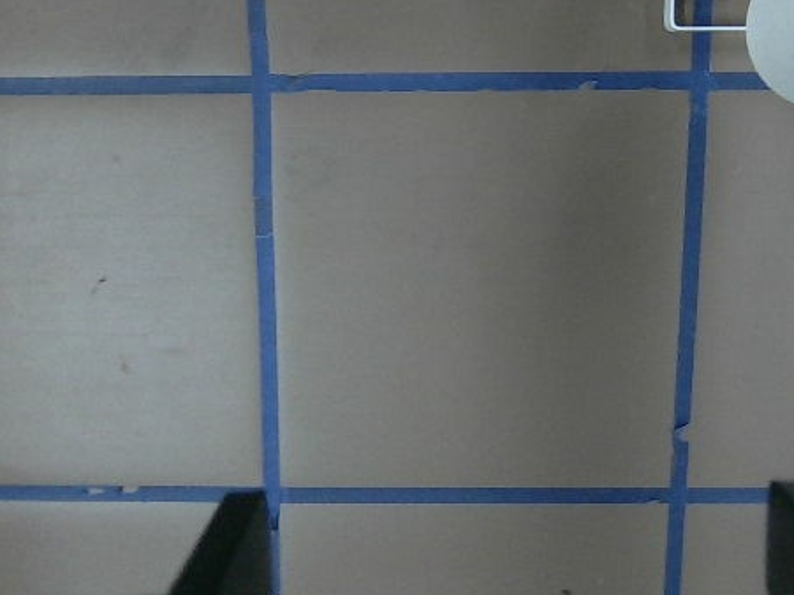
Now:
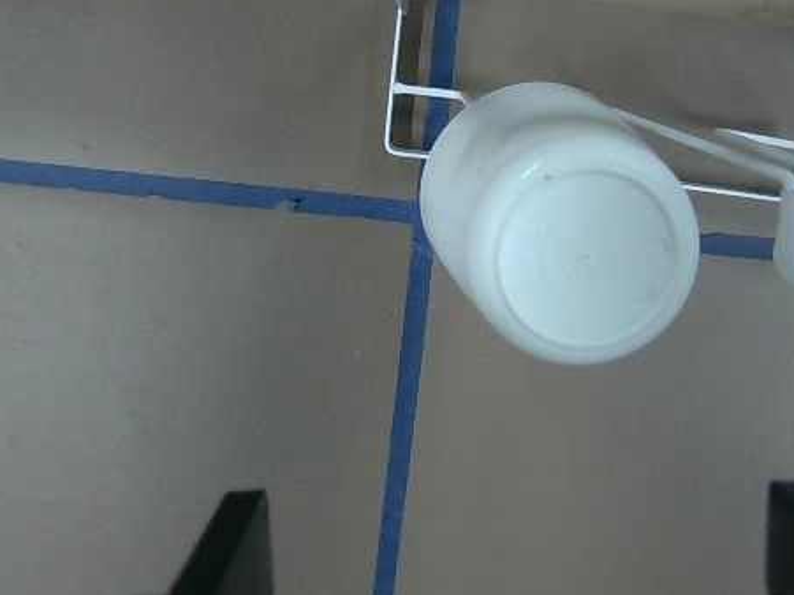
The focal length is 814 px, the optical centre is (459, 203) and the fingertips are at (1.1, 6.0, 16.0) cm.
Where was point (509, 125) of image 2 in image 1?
out of view
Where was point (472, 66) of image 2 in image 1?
out of view
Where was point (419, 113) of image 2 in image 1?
out of view
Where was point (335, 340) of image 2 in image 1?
[633, 192]
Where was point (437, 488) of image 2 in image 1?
[721, 309]
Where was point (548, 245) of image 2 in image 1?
out of view
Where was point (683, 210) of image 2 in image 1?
out of view
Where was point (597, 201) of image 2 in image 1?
out of view
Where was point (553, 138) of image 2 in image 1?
out of view
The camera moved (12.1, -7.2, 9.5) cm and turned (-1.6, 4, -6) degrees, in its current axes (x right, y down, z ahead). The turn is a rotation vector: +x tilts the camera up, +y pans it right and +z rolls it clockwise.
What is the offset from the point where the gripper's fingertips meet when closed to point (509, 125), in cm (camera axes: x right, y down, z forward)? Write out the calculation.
Match in image 1: out of view, so can't triangulate
Depth ≈ 21.4 cm
Right of the camera = (x - centre x) · depth / focal length = (509 - 459) · 21.4 / 814 = 1.3 cm
Down from the camera = (y - centre y) · depth / focal length = (125 - 203) · 21.4 / 814 = -2.1 cm
Offset = (right, down, depth) - fingertips = (1.3, -2.1, 21.4) - (1.1, 6.0, 16.0) = (0.2, -8.1, 5.4) cm
Would the fingertips close on that exact spot? no
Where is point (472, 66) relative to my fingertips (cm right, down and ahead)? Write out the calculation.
Match in image 1: out of view, so can't triangulate
Depth ≈ 34.2 cm
Right of the camera = (x - centre x) · depth / focal length = (472 - 459) · 34.2 / 814 = 0.5 cm
Down from the camera = (y - centre y) · depth / focal length = (66 - 203) · 34.2 / 814 = -5.8 cm
Offset = (right, down, depth) - fingertips = (0.5, -5.8, 34.2) - (1.1, 6.0, 16.0) = (-0.6, -11.8, 18.2) cm
Would the fingertips close on that exact spot? no
